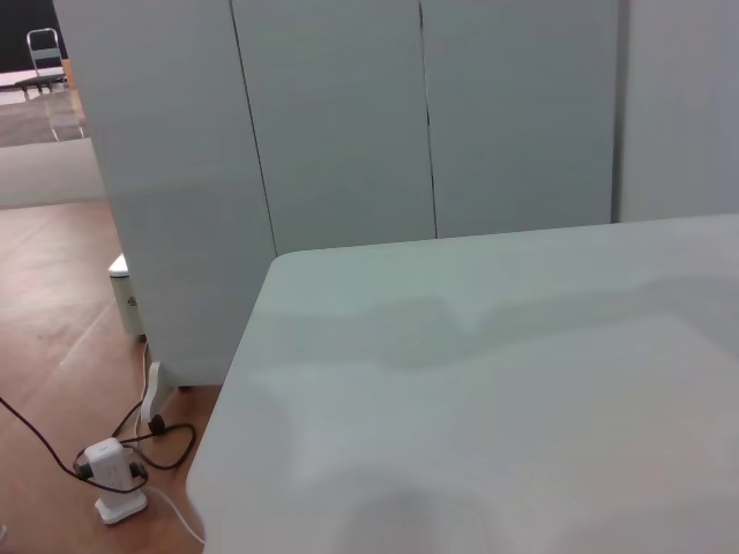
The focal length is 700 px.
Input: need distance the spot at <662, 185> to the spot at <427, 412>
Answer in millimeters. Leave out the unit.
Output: 806
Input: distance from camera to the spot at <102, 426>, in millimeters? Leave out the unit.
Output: 1701
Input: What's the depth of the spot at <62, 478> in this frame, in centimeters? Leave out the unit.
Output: 155.2
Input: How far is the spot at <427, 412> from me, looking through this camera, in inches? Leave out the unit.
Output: 19.2
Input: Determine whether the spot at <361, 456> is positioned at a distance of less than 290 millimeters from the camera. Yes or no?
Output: no
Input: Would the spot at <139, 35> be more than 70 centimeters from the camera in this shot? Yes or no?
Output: yes
